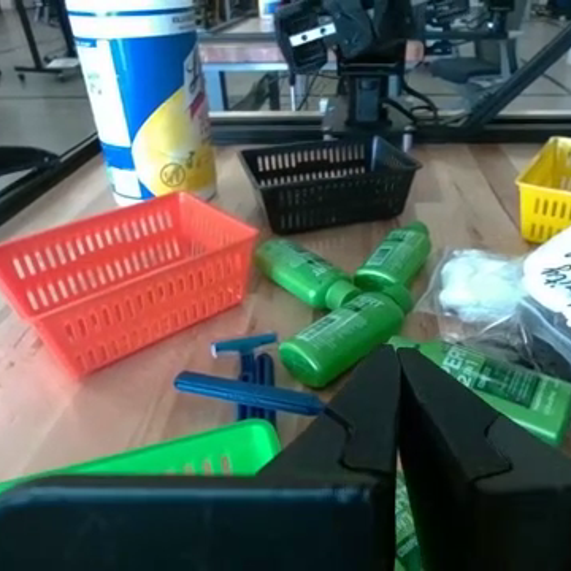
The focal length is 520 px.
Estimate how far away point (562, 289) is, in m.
0.309
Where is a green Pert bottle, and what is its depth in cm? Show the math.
Position in the image: (292, 267)
Edge pixels: (292, 294), (317, 256)
Apparent span = sqrt((317 - 292)^2 + (294 - 256)^2) = 45 px
Actual span ≈ 3.6 cm
Depth = focal length * actual span / apparent span = 520 * 3.6 / 45 = 41.6 cm
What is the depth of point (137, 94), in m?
0.462
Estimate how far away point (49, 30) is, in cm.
496.2
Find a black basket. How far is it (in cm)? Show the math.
Position in the image: (329, 183)
Edge pixels: (260, 192), (412, 175)
Apparent span = sqrt((412 - 260)^2 + (192 - 175)^2) = 153 px
Actual span ≈ 14.2 cm
Depth = focal length * actual span / apparent span = 520 * 14.2 / 153 = 48.3 cm
